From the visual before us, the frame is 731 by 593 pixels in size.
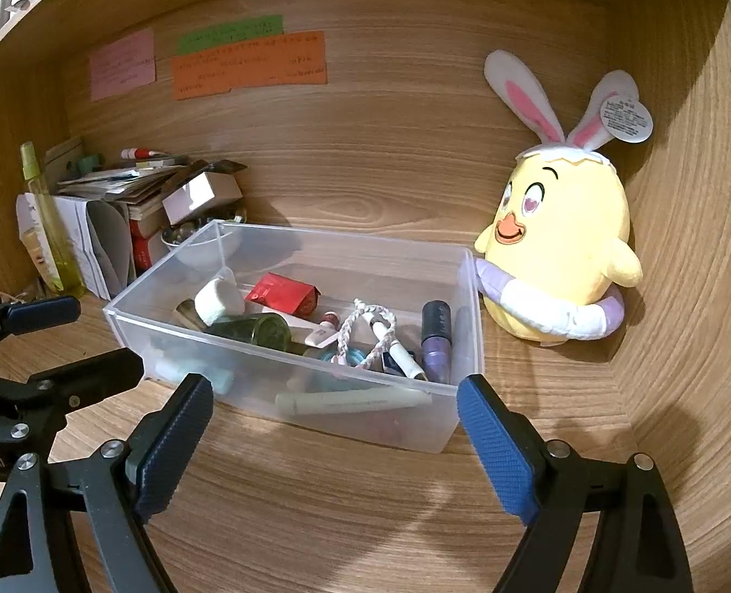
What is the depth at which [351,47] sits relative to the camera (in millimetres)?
288

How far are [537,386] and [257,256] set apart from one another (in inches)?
11.59

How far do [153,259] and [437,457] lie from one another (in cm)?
37.4

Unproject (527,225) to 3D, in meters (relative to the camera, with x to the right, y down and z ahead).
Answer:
(0.130, -0.055, 0.244)

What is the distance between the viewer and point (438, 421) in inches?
7.21

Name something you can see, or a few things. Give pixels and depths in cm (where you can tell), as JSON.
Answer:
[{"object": "yellow plush chick", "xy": [558, 261], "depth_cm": 22.5}, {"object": "braided cord", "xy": [364, 329]}, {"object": "purple tube", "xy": [435, 340], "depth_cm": 26.4}, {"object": "pale tube", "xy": [350, 401], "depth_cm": 18.7}]

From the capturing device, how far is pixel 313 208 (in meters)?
0.402

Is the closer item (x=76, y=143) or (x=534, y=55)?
(x=534, y=55)

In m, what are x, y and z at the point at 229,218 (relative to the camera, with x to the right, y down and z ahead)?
(-0.163, -0.094, 0.377)

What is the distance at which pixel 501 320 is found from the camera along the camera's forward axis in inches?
11.00

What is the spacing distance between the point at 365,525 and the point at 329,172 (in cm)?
35.2

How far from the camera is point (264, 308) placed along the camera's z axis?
28.4 centimetres

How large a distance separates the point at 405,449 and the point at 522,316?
12.5 centimetres

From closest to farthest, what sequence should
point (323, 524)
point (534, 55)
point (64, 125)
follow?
point (323, 524) < point (534, 55) < point (64, 125)

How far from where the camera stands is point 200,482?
176 millimetres

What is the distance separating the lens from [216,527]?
15.3 centimetres

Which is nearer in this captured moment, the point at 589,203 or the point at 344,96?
the point at 589,203

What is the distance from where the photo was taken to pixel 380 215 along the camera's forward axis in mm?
396
